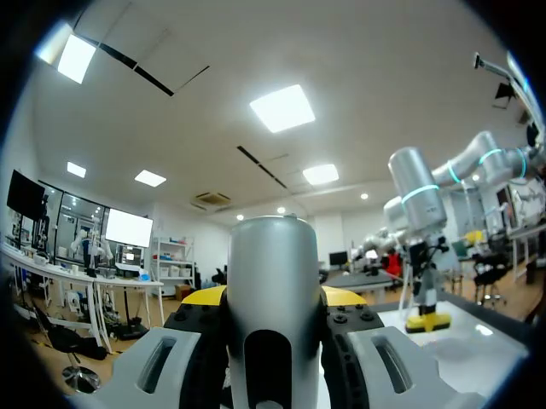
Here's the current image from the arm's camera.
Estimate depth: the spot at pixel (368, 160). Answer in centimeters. 291 centimetres from the camera.
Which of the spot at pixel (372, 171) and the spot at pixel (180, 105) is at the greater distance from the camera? I think the spot at pixel (372, 171).
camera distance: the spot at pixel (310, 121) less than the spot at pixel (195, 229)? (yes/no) yes
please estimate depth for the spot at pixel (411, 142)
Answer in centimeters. The depth is 225 centimetres.
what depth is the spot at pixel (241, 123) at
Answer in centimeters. Estimated at 209 centimetres.
